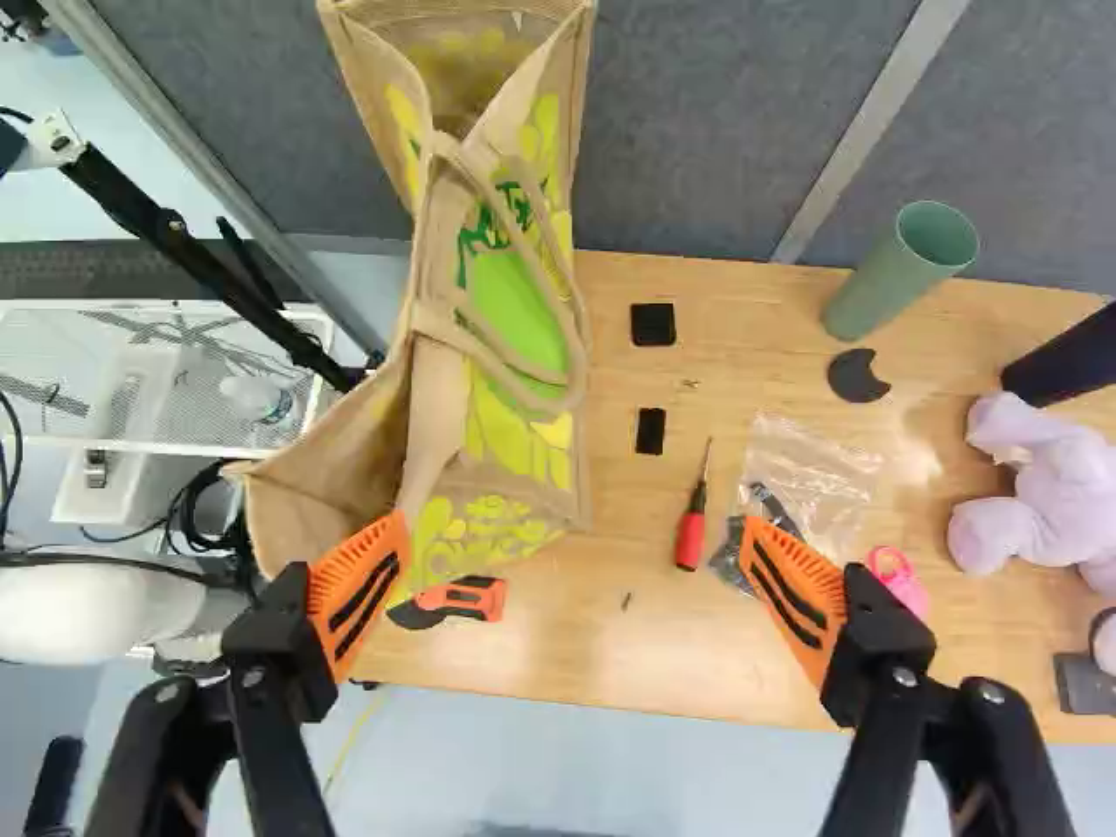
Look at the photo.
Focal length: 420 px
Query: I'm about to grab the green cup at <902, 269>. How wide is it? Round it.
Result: 3 inches
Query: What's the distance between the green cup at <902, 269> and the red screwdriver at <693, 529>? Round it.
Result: 14 inches
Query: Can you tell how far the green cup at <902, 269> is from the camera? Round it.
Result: 17 inches
